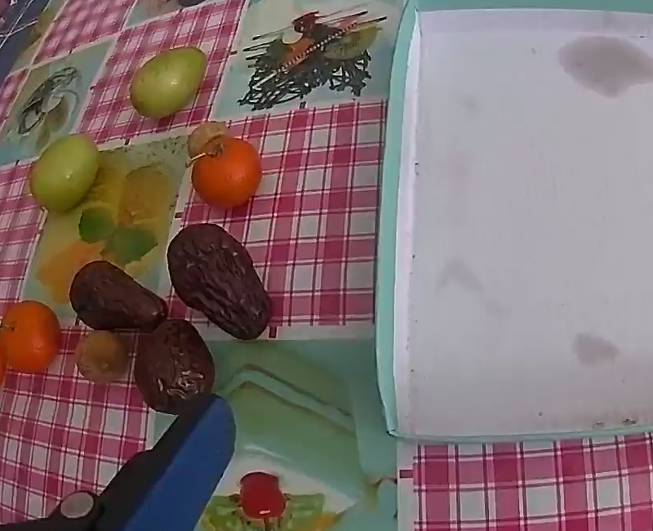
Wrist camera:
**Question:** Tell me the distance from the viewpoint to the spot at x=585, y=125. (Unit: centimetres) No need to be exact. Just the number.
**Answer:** 22

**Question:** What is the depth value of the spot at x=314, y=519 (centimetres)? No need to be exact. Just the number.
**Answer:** 18

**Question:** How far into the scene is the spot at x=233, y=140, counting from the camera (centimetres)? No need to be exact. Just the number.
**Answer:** 24

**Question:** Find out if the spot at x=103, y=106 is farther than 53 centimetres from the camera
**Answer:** no

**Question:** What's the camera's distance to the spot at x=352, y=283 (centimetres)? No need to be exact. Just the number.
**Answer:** 22

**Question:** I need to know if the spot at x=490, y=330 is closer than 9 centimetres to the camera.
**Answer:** no

